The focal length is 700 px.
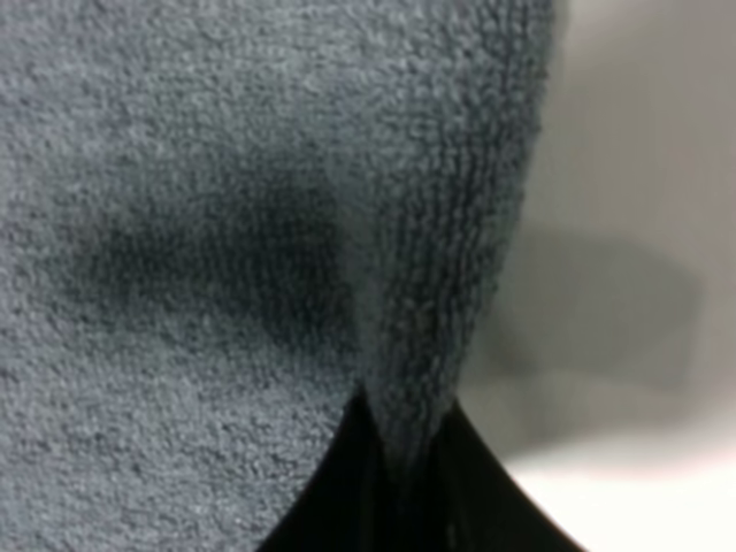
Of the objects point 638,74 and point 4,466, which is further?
point 4,466

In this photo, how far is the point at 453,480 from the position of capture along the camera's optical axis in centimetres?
9.3

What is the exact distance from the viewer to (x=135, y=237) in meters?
0.119

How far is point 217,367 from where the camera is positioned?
0.124 m

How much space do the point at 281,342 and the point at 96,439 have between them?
4.3 cm

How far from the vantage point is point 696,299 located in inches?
4.51

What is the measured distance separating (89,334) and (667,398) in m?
0.102

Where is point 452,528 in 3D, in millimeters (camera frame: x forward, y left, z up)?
(87, -10, -31)

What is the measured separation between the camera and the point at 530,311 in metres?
0.118

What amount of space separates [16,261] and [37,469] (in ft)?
0.137

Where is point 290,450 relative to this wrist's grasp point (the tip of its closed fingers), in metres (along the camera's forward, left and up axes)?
(0.003, 0.019, -0.001)

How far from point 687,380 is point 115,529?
0.110m

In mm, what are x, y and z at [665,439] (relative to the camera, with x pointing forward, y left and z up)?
(122, -50, -28)

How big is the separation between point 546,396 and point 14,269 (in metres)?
0.097

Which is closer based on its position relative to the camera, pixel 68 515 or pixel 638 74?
pixel 638 74

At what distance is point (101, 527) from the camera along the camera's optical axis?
138mm

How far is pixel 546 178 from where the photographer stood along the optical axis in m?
0.111

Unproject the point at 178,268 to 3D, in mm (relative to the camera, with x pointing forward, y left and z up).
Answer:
(120, 33, 2)

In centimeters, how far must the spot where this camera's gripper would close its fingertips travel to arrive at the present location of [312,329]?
2.6

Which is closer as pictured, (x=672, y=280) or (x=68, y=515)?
(x=672, y=280)

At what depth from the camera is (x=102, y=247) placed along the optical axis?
0.397ft

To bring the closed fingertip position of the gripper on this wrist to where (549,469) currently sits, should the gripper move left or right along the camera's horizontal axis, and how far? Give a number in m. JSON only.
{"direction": "right", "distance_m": 0.028}

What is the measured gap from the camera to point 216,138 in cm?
11.3

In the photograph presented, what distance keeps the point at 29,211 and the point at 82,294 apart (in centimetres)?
1.7
